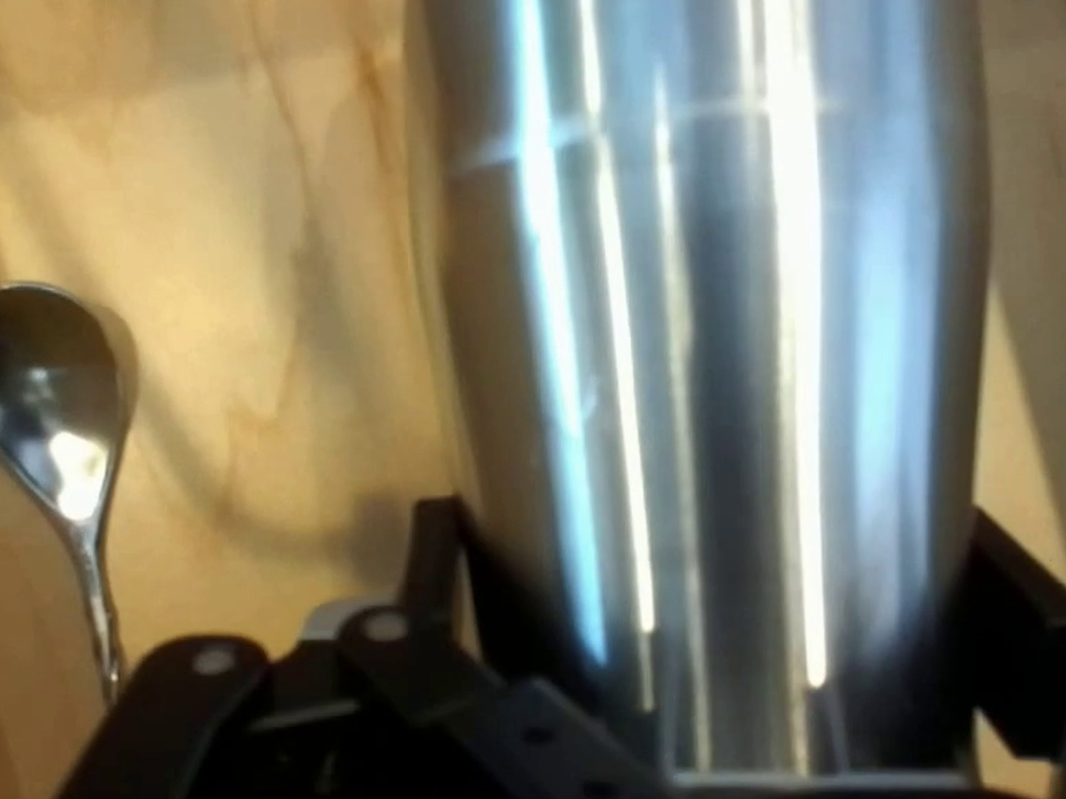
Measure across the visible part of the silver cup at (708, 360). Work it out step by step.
True size ~ 7.4 cm
Endpoints: (440, 360), (979, 360)
Apparent size = 979 - 440 = 539 px
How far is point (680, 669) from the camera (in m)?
0.13
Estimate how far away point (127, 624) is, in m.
0.19
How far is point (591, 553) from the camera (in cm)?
13.4
